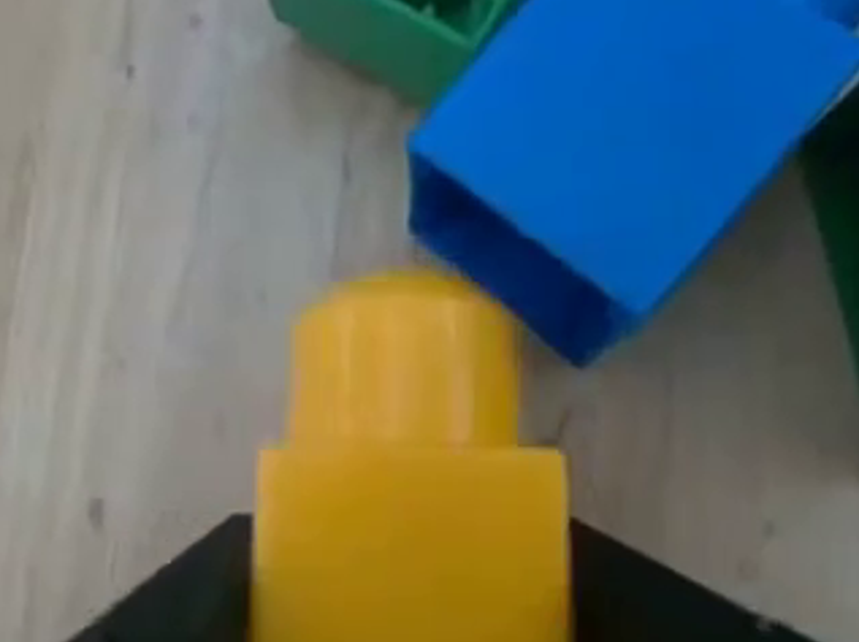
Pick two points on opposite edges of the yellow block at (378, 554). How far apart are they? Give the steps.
Actual size: about 3.3 cm
Edge pixels: (252, 553), (567, 557)
Apparent size = sqrt((567 - 252)^2 + (557 - 553)^2) = 315 px
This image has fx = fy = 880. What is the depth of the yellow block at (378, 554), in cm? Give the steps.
Distance from the camera = focal length * actual size / apparent size = 880 * 3.3 / 315 = 9.2 cm
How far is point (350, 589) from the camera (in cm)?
9.1
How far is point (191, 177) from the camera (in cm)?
13.3
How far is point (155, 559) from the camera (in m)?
0.126
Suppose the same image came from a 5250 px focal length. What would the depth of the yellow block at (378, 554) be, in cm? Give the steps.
Distance from the camera = focal length * actual size / apparent size = 5250 * 3.3 / 315 = 55.0 cm
